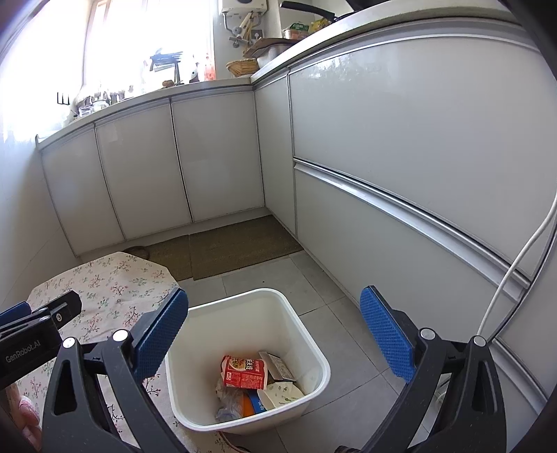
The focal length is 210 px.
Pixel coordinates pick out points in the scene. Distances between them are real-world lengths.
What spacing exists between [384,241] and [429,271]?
0.395ft

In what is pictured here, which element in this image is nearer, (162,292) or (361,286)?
(162,292)

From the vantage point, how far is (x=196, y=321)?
34.8 cm

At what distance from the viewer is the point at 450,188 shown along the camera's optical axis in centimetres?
22.8

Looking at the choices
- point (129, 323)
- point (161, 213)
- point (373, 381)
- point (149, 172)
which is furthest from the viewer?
point (161, 213)

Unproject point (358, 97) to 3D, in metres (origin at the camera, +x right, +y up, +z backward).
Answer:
(0.168, 0.266, -0.345)

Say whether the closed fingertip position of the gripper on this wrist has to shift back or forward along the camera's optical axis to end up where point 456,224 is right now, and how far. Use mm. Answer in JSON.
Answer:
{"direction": "forward", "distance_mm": 100}

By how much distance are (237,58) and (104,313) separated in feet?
5.366

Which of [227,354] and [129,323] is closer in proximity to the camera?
[129,323]

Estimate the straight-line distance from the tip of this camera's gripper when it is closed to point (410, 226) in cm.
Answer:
30.3

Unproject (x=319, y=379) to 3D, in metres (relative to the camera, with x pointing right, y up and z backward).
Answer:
(0.065, -0.216, -0.252)

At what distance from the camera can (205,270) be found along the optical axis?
33.40 inches

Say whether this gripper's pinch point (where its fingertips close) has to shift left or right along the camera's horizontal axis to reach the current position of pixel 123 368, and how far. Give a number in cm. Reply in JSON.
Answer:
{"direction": "left", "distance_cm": 4.8}

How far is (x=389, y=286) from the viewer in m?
0.400

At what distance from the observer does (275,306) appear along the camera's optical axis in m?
0.377

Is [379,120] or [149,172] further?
[149,172]

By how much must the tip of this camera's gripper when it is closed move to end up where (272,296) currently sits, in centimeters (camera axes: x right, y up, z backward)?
(-0.4, -8.2, -24.6)

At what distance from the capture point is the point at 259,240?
1.017 m

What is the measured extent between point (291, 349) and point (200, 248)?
2.432 feet

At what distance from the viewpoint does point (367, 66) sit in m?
0.288

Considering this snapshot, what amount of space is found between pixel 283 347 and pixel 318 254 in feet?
1.155

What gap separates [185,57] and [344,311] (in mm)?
1591

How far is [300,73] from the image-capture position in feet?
1.630

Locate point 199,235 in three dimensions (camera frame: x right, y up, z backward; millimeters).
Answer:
(-395, -24, -1096)

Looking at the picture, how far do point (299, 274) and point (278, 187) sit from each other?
37.4 cm

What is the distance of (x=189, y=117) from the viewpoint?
82.2 centimetres

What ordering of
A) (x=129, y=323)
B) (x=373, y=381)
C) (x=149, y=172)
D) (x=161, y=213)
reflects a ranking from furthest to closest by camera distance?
(x=161, y=213) > (x=149, y=172) > (x=373, y=381) > (x=129, y=323)
